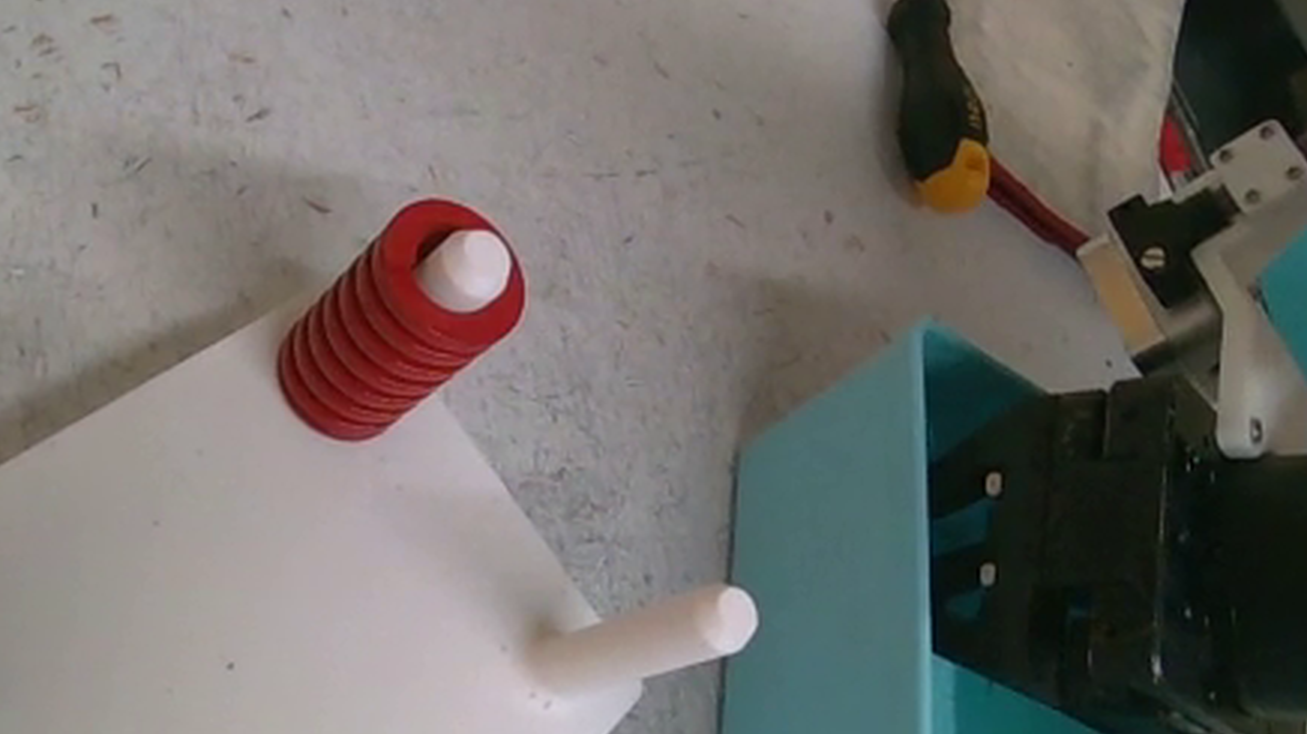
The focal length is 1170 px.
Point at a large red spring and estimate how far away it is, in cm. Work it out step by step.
Position in the image: (433, 292)
Edge pixels: (348, 274), (449, 376)
Span in pixels = √((449 − 348)² + (376 − 274)²) = 144 px
True span ≈ 2.7 cm
Depth = focal length × true span ÷ span in pixels = 1170 × 2.7 ÷ 144 = 21.9 cm
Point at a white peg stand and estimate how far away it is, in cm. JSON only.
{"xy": [699, 627], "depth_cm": 21.8}
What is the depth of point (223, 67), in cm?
28.0
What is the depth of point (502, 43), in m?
0.339
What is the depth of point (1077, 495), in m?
0.236
